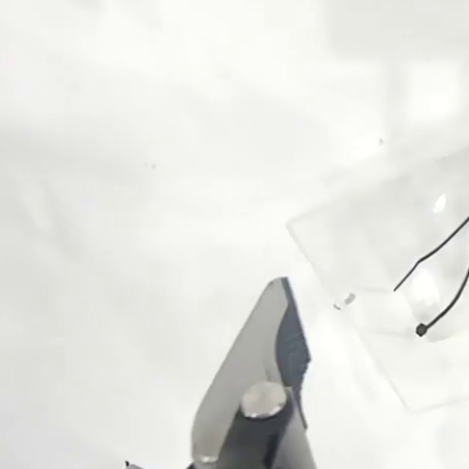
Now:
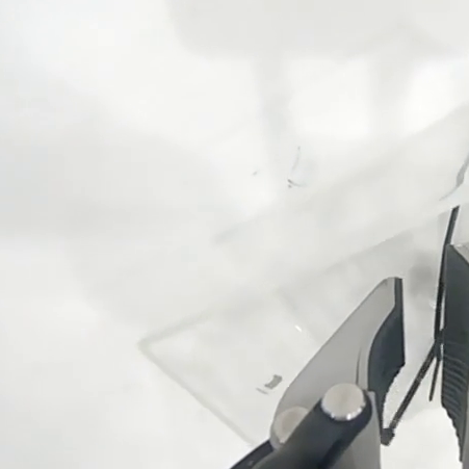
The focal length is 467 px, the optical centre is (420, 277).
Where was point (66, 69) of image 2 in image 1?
[253, 60]
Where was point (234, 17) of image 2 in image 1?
[360, 30]
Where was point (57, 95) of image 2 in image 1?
[244, 76]
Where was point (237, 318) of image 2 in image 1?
[329, 242]
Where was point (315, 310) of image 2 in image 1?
[386, 239]
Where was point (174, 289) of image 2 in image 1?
[289, 216]
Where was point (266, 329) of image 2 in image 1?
[349, 252]
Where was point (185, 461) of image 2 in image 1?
hidden
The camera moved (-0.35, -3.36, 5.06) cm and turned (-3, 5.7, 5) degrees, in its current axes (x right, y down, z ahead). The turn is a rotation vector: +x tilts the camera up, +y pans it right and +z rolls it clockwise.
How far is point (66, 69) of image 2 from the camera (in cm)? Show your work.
Match in image 1: (253, 60)
Lens distortion: small
With the camera's turn undone = (253, 60) rotated by (3, -5.7, -5) degrees = (172, 38)
Disparity in x = 172 - 66 = 106 px
Pixels from centre = 172 - 420 = -248 px
Depth = (focal length · move right - pixels from centre · move ahead) / disparity = (467 · (-0.35) - (-248) · 5.06) / 106 = (-163.45 - (-1254.88)) / 106 = 1091.43 / 106 = 10.3 cm
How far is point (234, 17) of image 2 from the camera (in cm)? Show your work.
Match in image 1: (360, 30)
Lens distortion: small
With the camera's turn undone = (360, 30) rotated by (3, -5.7, -5) degrees = (286, 1)
Disparity in x = 286 - 234 = 52 px
Pixels from centre = 286 - 420 = -134 px
Depth = (focal length · move right - pixels from centre · move ahead) / disparity = (467 · (-0.35) - (-134) · 5.06) / 52 = (-163.45 - (-678.04)) / 52 = 514.59 / 52 = 9.9 cm
